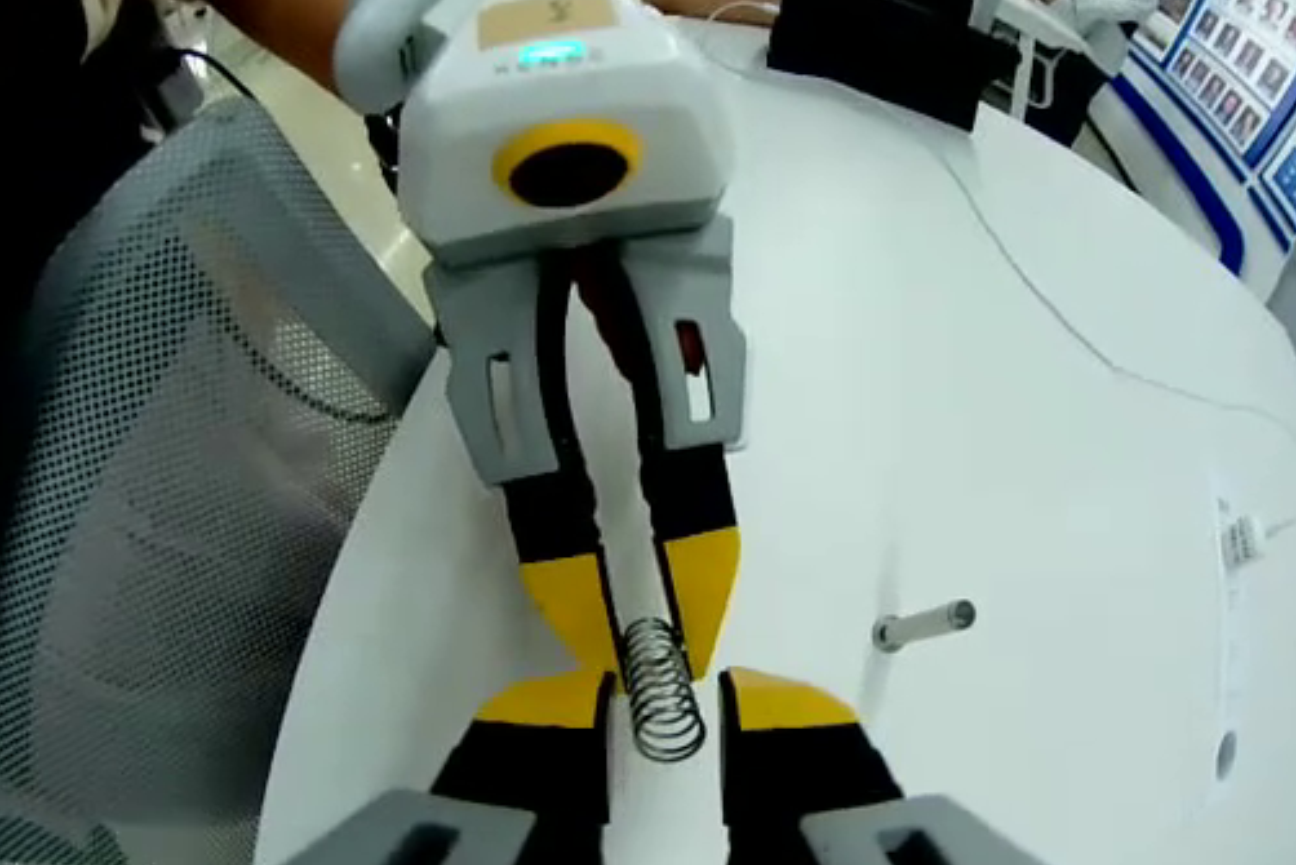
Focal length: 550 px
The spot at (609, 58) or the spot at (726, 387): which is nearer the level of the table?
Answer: It's the spot at (726, 387).
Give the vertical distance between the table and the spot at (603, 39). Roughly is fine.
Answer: Its height is 18 cm.
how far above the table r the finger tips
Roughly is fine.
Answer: I'd estimate 8 cm.
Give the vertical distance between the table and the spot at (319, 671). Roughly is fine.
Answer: It's 0 cm up.
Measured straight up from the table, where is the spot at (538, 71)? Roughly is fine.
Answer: It's 18 cm up.
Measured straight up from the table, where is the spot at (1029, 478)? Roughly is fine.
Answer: Its height is 0 cm.
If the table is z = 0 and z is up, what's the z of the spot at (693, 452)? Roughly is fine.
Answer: It's 10 cm up.
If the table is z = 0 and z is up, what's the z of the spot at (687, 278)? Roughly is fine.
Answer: It's 11 cm up.
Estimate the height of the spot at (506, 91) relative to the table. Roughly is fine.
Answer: Its height is 18 cm.
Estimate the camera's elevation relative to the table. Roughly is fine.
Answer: It's 22 cm up.
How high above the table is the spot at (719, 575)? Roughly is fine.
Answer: Its height is 8 cm.
